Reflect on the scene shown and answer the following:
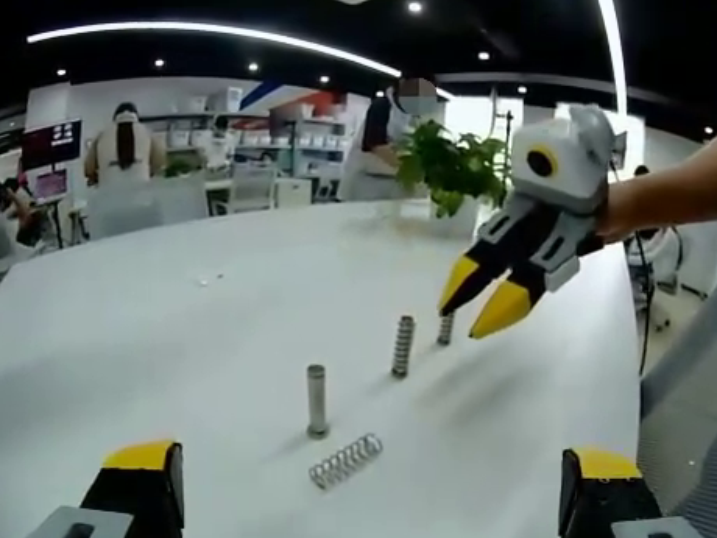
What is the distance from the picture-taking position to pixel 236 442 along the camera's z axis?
0.646 ft

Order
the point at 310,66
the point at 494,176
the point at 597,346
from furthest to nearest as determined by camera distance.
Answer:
the point at 310,66 → the point at 494,176 → the point at 597,346

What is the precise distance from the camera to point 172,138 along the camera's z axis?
12.655ft

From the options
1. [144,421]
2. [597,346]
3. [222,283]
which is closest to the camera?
[144,421]

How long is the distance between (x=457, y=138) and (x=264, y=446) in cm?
88.0

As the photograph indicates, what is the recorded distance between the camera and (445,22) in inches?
126.01

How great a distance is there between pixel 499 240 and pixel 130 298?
0.486 metres

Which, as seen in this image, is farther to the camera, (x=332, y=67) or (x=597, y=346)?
(x=332, y=67)

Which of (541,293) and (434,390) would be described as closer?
(541,293)

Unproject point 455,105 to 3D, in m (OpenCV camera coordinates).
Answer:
(1.578, -2.799, 4.909)

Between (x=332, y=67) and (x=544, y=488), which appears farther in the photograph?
(x=332, y=67)

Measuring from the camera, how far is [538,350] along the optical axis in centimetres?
33.2

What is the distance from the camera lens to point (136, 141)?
64.54 inches

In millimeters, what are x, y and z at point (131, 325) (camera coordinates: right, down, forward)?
(-284, 62, 335)

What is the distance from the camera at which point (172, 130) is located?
12.576 feet

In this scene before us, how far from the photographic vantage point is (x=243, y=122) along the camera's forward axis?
4.440 metres

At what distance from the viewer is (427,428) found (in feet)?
0.727

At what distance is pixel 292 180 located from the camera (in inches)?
124.84

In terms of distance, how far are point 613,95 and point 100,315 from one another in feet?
18.391

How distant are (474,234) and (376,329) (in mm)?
666

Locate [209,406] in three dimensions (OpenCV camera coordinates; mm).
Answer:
(-121, 106, 228)

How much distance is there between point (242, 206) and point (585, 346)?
2.930 metres

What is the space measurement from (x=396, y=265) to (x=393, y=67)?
5.310 m
